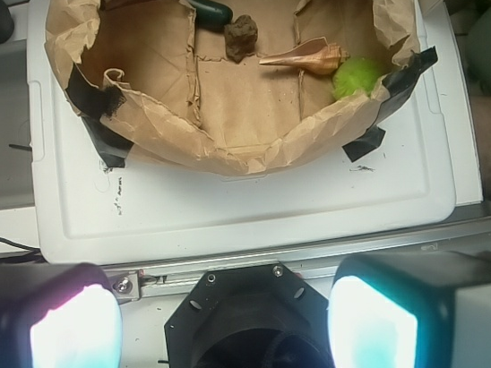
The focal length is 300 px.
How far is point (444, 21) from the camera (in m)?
0.285
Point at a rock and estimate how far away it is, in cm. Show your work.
Pixel: (241, 37)
Opposite edges: (241, 16), (241, 61)
Span in pixels = 61 − 16 = 45 px
True span ≈ 4.0 cm
Depth = focal length × true span ÷ span in pixels = 300 × 4.0 ÷ 45 = 26.7 cm
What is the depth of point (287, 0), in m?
0.288
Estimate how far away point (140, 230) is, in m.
0.284
